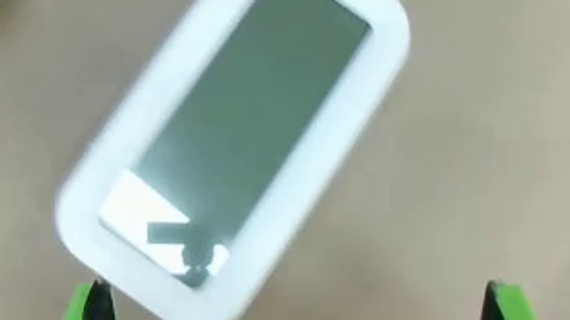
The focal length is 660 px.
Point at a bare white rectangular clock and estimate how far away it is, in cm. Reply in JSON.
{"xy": [188, 199], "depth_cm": 20.6}
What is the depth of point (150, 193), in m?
0.205
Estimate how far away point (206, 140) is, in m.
0.210
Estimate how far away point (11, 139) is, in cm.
24.9
